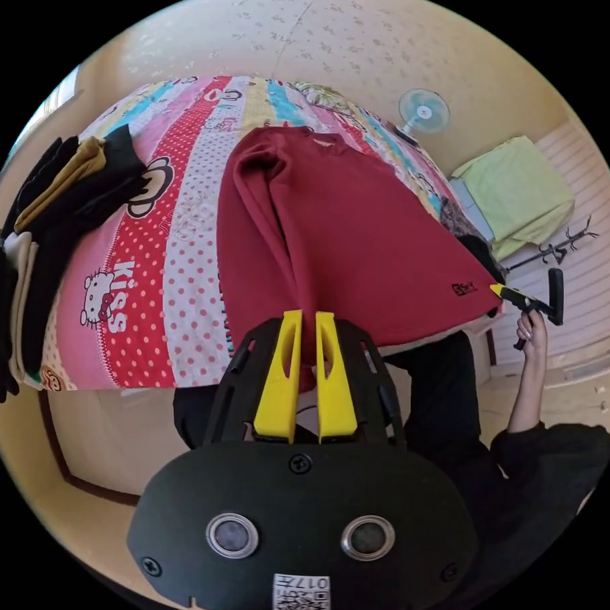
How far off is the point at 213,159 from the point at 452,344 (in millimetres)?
917

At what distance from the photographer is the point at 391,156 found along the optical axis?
763 mm

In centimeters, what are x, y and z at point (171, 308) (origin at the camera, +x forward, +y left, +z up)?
(23.8, 19.7, -0.3)

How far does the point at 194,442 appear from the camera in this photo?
0.219m

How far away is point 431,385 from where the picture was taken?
0.501 meters

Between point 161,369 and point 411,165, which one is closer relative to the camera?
point 161,369

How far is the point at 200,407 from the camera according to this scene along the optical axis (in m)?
0.240

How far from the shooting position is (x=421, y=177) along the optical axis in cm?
82.2

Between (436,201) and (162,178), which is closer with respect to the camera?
(162,178)

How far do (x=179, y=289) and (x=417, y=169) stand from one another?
4.398 ft

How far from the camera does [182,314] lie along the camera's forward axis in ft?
0.798

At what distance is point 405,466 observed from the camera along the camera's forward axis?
4.0 centimetres

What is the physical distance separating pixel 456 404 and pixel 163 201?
0.914 meters

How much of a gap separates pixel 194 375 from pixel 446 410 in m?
0.650

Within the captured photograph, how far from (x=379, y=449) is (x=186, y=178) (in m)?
0.521

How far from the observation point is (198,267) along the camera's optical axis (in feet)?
0.891

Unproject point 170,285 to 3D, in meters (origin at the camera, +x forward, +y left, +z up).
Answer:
(0.247, 0.205, 0.032)

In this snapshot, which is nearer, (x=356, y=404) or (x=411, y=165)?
(x=356, y=404)

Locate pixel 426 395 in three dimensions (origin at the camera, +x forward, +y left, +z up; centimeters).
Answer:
(49.7, -39.9, -29.0)

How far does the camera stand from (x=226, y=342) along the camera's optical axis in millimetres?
261

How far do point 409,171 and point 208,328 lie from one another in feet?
3.831

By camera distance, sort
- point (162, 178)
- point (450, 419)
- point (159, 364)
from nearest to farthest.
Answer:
point (159, 364) → point (162, 178) → point (450, 419)

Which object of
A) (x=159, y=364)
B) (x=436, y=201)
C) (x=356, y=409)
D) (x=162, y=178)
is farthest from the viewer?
(x=436, y=201)
